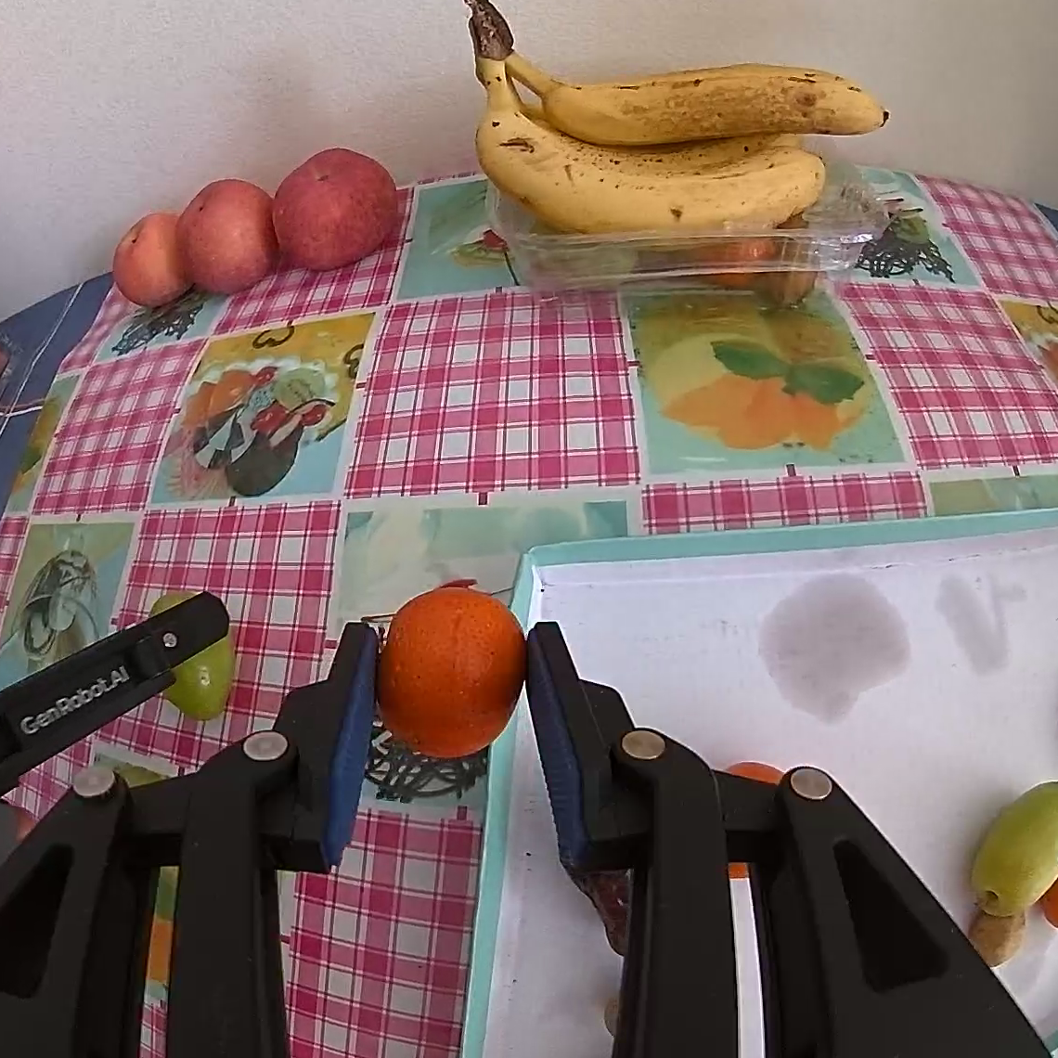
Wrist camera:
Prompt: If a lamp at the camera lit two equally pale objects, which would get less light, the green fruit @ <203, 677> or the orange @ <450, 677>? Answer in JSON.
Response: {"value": "the green fruit"}

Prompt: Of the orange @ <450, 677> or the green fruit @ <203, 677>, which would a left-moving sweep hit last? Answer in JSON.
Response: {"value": "the green fruit"}

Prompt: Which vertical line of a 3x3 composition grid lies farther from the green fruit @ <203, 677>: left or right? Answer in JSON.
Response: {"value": "right"}

